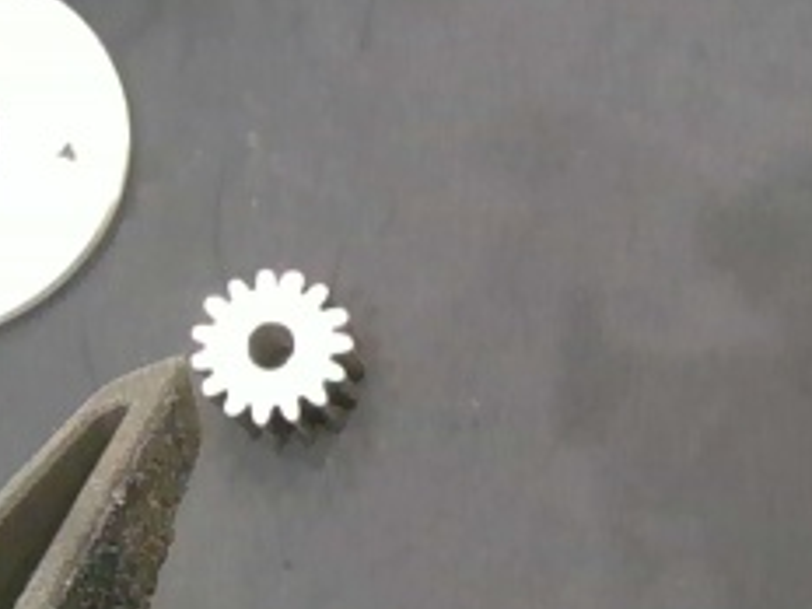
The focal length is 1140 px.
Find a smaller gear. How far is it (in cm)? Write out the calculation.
Pixel: (278, 355)
Endpoints: (278, 274), (278, 432)
Size in the image = 432 − 274 = 158 px
Real size ≈ 5.0 cm
Depth = focal length × real size / size in the image = 1140 × 5.0 / 158 = 36.1 cm
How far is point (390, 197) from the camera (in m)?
0.394
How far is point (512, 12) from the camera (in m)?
0.408
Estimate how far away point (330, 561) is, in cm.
36.9
